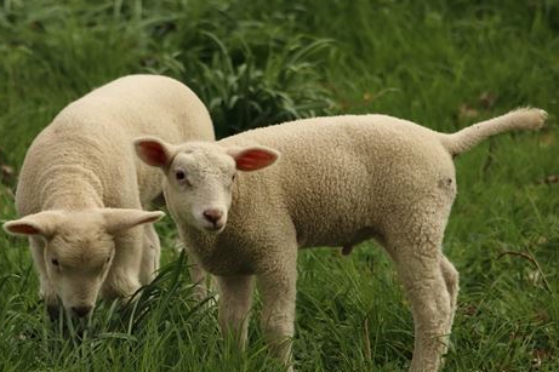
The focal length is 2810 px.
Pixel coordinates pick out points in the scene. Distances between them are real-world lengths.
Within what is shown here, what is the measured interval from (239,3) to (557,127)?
3070mm

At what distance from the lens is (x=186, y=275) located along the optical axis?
37.6 ft

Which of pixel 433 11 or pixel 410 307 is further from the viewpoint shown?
pixel 433 11

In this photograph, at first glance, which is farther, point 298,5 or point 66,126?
point 298,5

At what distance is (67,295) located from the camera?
10.1 m

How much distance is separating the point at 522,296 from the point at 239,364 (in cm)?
223

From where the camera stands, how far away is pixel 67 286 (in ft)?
33.1

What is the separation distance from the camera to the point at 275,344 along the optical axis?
1036cm

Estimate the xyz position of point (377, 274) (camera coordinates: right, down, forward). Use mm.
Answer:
(428, 386, 12227)

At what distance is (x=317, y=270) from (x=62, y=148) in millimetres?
1627

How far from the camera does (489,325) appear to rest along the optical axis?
38.0 ft

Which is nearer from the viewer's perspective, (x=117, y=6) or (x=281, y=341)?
(x=281, y=341)

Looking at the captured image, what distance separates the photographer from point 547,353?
11.2 meters

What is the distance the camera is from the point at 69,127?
37.0 ft

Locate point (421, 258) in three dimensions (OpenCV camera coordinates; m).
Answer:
(0.53, 0.27, 10.56)

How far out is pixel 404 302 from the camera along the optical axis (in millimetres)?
11531

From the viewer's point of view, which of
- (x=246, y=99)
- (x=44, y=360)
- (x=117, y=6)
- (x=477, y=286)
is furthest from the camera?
(x=117, y=6)

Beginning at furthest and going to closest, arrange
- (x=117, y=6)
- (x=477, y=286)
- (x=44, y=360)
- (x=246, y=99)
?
1. (x=117, y=6)
2. (x=246, y=99)
3. (x=477, y=286)
4. (x=44, y=360)

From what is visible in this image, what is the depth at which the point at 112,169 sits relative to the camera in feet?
36.6

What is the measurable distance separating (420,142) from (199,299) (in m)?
1.56

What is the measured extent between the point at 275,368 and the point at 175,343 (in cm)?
43

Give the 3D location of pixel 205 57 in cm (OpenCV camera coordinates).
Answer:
(-47, -82, 1802)

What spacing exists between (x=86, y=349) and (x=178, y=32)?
861cm
